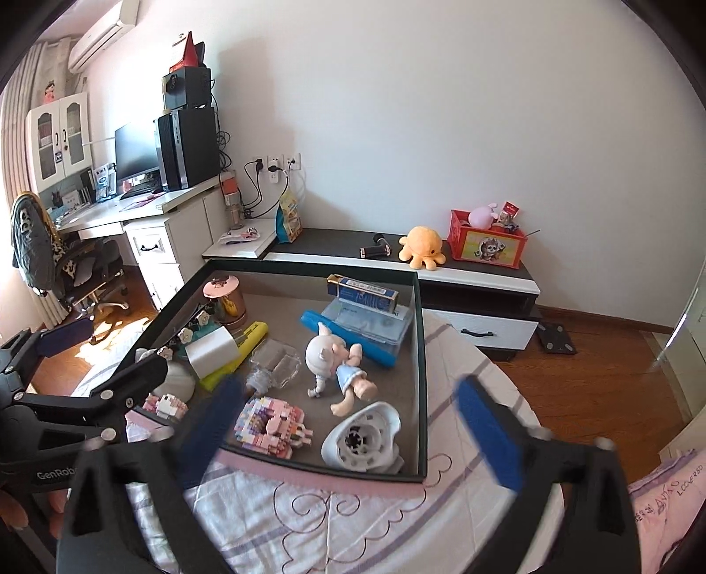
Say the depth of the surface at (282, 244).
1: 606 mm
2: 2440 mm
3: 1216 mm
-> 3
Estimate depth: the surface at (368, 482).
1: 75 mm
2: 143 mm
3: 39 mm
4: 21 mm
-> 2
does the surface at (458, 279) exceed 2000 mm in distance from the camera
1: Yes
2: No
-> 2
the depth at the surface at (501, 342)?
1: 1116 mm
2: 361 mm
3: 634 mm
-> 1
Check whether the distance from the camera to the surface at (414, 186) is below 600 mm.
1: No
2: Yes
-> 1
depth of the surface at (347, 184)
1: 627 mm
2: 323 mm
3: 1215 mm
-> 3
